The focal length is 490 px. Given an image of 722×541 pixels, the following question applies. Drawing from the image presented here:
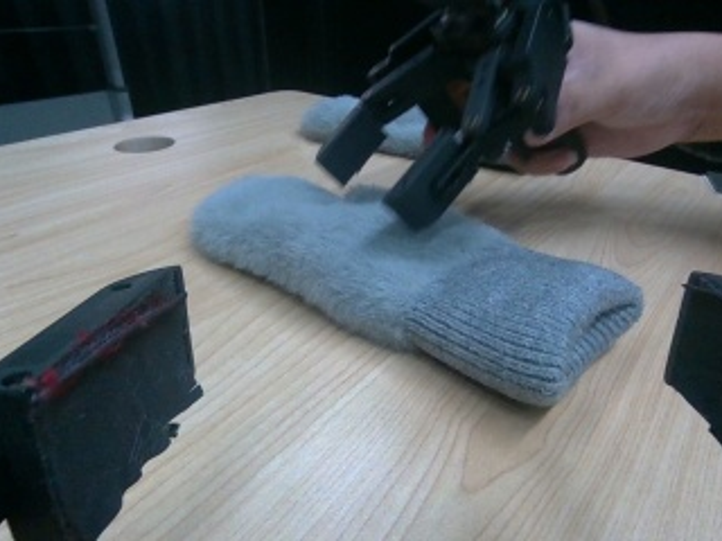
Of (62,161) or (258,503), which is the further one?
(62,161)

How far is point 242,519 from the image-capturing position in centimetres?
13.7

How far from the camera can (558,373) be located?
154 mm

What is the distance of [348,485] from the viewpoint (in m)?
0.147

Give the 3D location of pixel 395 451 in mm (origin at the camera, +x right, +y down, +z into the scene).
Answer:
(11, 58, 157)

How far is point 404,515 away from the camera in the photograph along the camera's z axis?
5.43 inches

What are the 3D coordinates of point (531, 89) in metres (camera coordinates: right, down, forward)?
(0.069, -0.073, 0.193)

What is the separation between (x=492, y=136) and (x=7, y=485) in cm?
18.2

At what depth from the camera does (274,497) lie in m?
0.143

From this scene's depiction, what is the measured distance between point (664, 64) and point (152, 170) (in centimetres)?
34.5

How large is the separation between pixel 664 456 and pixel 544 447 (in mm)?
39

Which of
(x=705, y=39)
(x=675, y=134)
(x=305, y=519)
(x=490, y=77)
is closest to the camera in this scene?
(x=305, y=519)

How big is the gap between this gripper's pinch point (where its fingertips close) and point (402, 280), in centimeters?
9.1

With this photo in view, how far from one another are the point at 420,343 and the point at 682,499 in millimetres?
96

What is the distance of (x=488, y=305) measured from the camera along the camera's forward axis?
0.176 metres

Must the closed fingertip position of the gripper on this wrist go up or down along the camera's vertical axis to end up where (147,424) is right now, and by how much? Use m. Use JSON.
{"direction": "down", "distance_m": 0.018}

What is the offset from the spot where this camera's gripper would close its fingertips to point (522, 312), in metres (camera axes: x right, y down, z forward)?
(0.041, 0.008, 0.057)

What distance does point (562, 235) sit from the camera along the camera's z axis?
29.1 centimetres

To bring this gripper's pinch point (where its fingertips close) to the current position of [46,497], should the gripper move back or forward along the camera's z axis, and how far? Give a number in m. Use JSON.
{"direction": "back", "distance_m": 0.054}

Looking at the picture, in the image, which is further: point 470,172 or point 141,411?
point 470,172

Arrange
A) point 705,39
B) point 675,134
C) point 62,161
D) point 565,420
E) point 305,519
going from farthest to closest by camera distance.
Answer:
point 62,161
point 675,134
point 705,39
point 565,420
point 305,519

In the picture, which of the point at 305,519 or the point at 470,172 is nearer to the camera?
the point at 305,519

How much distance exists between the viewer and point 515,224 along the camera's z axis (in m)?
0.306

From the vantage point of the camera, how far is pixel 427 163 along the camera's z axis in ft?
0.639

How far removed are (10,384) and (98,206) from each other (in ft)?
0.992

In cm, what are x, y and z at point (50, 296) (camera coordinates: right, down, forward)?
(-14.5, 1.2, 23.3)

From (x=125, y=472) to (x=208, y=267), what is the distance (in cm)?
19.3
